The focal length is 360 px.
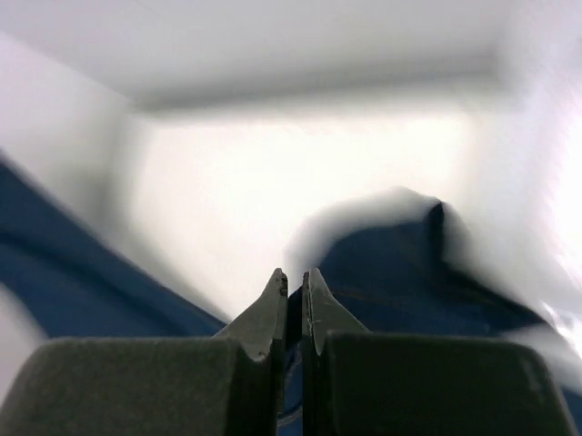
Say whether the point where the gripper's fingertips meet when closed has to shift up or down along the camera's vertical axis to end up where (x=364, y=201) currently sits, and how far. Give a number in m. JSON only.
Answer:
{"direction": "up", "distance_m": 0.048}

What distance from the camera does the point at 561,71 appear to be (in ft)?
1.086

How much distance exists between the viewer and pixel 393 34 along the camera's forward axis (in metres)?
0.417

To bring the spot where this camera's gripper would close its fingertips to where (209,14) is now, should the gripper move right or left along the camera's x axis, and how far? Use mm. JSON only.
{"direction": "left", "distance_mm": 107}

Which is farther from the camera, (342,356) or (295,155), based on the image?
(295,155)

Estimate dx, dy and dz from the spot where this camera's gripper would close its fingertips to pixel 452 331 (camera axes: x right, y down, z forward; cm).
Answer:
(15.2, 8.3, 19.0)

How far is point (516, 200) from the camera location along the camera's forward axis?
1.208ft

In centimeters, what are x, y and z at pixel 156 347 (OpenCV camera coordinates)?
(-1.3, 1.2, 3.4)

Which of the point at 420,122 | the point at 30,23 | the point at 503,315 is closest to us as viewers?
the point at 503,315

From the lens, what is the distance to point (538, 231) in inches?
13.86

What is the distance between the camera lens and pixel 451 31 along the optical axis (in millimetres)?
389

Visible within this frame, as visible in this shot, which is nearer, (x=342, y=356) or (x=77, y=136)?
(x=342, y=356)

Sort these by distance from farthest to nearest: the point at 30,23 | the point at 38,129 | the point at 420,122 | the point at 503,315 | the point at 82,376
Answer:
the point at 38,129, the point at 30,23, the point at 420,122, the point at 503,315, the point at 82,376

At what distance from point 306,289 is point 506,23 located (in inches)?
15.37

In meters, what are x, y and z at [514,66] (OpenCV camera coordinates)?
(0.244, -0.171, 0.394)

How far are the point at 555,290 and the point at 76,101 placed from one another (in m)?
0.883

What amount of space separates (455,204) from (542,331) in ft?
0.488

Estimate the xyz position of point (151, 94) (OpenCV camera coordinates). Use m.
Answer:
(-0.301, -0.264, 0.742)

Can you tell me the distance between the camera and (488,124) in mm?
397

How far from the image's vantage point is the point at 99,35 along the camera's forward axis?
563 millimetres

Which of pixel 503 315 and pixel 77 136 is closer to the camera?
pixel 503 315

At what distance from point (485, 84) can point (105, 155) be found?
0.774 meters

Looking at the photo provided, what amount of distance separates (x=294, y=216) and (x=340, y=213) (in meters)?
0.074

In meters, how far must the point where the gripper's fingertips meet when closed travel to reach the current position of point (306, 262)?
0.344

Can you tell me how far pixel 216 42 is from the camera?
0.505 meters

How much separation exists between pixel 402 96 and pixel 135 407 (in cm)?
48.8

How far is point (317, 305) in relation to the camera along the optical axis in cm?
10.0
